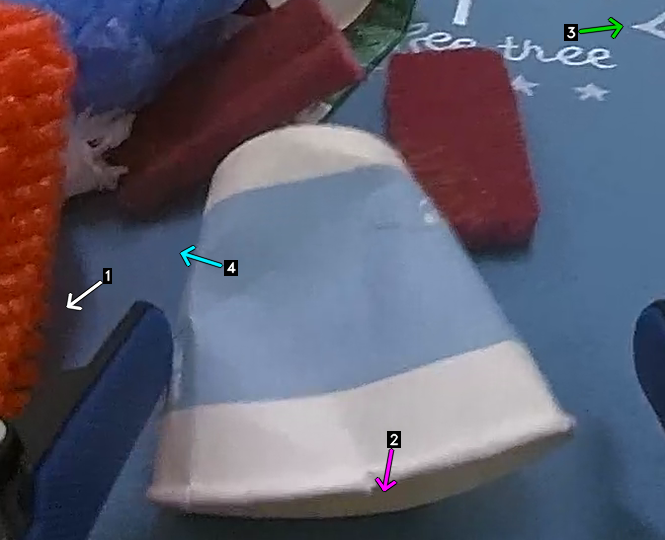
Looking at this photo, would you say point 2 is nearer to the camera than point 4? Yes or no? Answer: yes
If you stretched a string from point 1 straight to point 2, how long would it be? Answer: Straight line: 113 mm.
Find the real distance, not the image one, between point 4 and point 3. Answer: About 198 mm.
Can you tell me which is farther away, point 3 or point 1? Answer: point 3
